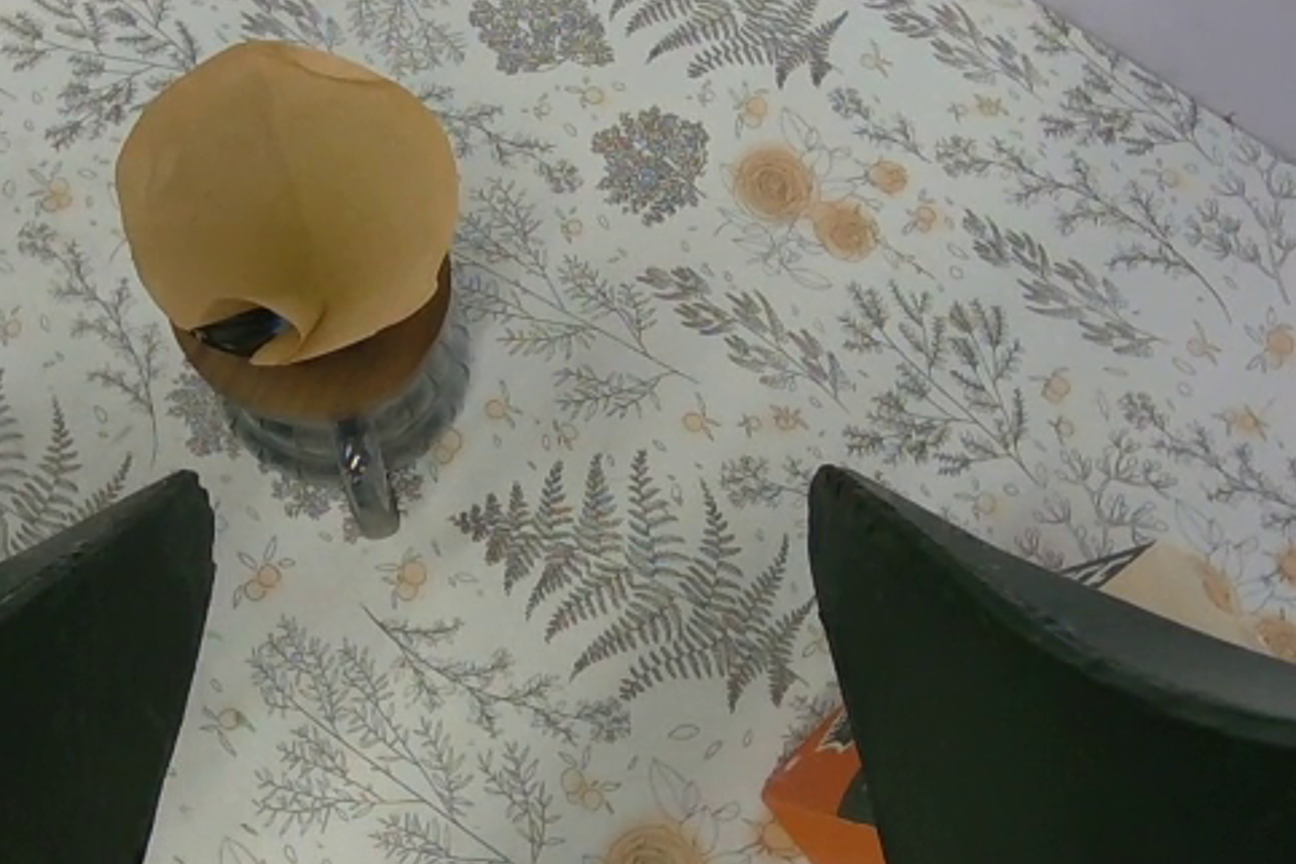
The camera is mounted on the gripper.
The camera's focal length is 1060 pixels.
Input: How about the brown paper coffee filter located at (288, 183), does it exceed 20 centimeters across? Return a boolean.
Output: false
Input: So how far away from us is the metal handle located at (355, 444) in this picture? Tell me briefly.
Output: Around 37.4 centimeters.
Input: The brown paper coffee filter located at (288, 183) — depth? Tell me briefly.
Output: Around 34.4 centimeters.
